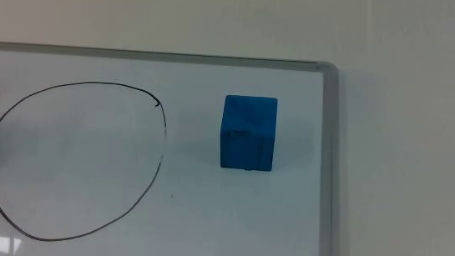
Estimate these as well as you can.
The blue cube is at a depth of 45.6 centimetres.
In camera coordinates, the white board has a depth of 49.3 centimetres.
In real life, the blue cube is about 6.8 centimetres long.
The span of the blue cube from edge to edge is 4.8 centimetres.
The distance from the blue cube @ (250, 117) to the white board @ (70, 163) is 18.1 centimetres.
